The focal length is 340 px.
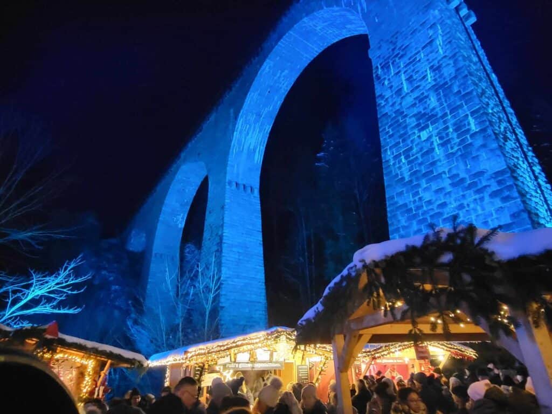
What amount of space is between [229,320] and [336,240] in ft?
32.2

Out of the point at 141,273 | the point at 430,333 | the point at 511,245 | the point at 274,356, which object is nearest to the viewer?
the point at 511,245

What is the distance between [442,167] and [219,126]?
998cm

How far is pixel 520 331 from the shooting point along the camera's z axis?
6.63 ft

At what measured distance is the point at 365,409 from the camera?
4656 mm

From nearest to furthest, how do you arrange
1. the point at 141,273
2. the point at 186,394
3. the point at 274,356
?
the point at 186,394, the point at 274,356, the point at 141,273

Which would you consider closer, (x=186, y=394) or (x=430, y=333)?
(x=186, y=394)

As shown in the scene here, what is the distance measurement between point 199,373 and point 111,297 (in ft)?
35.0

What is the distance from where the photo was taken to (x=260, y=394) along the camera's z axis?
3.36 metres

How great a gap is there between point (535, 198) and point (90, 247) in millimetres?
19768

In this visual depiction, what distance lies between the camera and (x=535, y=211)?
4250 millimetres

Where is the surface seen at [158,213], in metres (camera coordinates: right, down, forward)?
(-5.78, 0.33, 16.84)

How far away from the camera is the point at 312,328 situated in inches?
143

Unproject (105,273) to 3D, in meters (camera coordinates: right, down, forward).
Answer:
(-8.79, 3.41, 17.75)

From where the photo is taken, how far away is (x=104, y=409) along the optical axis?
4.12m

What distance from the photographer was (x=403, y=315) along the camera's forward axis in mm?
2279

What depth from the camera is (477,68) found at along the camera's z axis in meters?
5.69

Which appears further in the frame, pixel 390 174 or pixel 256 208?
pixel 256 208

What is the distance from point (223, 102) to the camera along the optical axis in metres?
13.8

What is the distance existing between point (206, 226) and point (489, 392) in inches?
411

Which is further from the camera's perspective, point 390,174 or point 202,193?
point 202,193

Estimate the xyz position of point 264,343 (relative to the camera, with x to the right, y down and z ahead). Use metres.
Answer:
(-0.21, 2.53, 6.37)

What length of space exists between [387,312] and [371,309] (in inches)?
25.2
